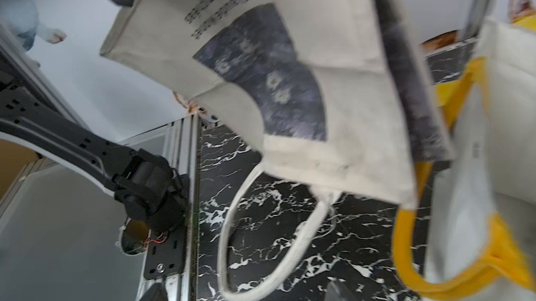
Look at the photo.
- In the approach direction, what's the distance between the fingertips and the canvas bag at (289, 11) (centimetres)? A rough figure will do. Number only.
= 18
- Is the canvas bag at (289, 11) found on the right side of the jaws from the camera's view?
= yep
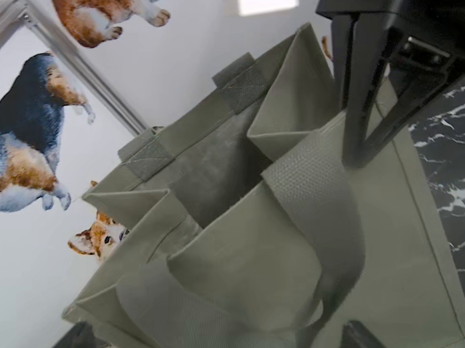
- In the approach direction, what's the distance between the fingertips and the grey fabric bag at (267, 250) (centimetres)? A rough figure will do. Number only.
= 9
- Is the grey fabric bag at (267, 250) found on the right side of the jaws from the camera's view?
= yep
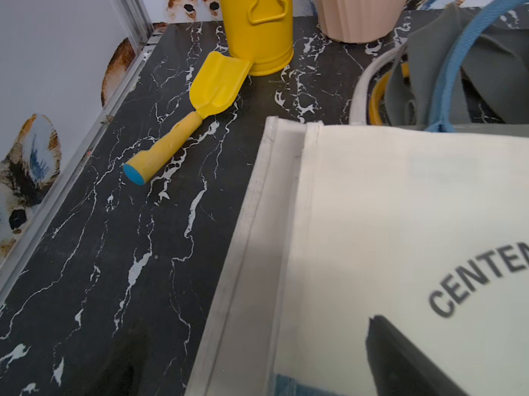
- In the approach direction, what's the distance between the fingertips and the blue handle at (446, 97) (centimetres)? A rough figure will do. Number only.
= 12
- Is the blue handle at (446, 97) found on the right side of the jaws from the camera's view?
= yep
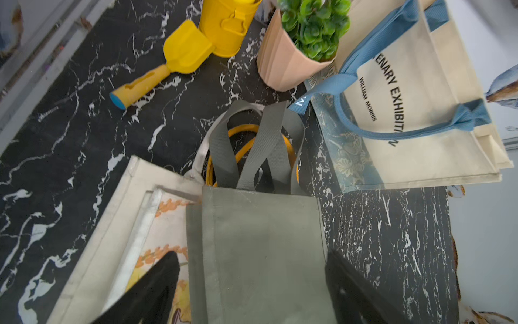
- In the approach direction, what's the distance between the fingertips and the yellow scoop at (184, 50) (centimetres)? A rough figure will do. Number only.
= 31
- Is the yellow scoop at (184, 50) found on the right side of the jaws from the camera's view?
= nope
